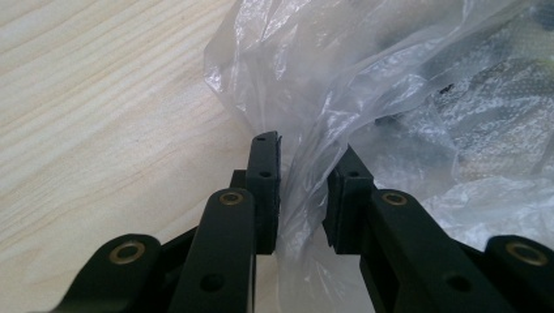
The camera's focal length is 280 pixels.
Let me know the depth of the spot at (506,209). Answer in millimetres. From where the picture was taken, the spot at (506,209) is about 135 mm away.
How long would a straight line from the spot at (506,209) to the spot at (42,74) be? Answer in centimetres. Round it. A straight line from the spot at (506,209) to the spot at (42,74) would be 24 cm long.
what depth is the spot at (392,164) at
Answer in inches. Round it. The estimated depth of the spot at (392,164) from the camera is 5 in.
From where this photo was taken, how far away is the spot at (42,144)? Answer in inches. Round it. From the viewpoint of this photo, the spot at (42,144) is 6 in away.
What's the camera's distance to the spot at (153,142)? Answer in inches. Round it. The range from the camera to the spot at (153,142) is 6 in.
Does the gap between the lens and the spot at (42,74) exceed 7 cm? Yes.
